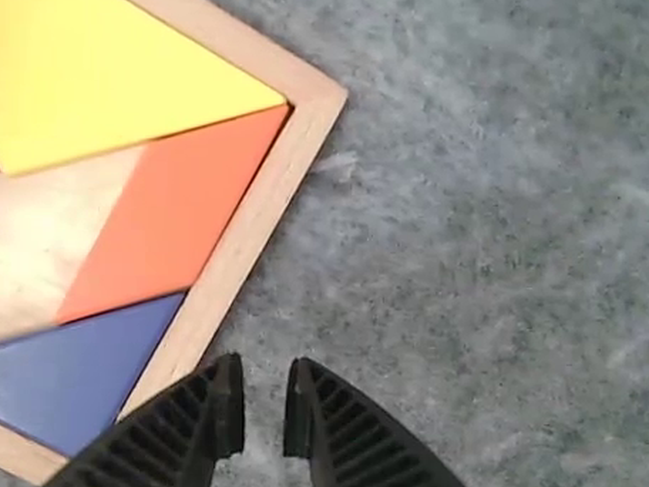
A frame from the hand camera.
[INFO] point [7, 432] camera range (centimetres): 14.8
[INFO] spatial distance point [7, 432] to point [108, 484] (centimetres): 7.6
[INFO] point-to-point distance point [164, 4]–point [564, 255] (centimetres): 12.0
[INFO] point [564, 255] depth (centimetres): 17.8
[INFO] point [363, 40] depth (centimetres): 16.7
[INFO] lens-to-point [148, 342] distance (centimetres): 15.3
[INFO] estimated depth of point [622, 466] (centimetres): 18.2
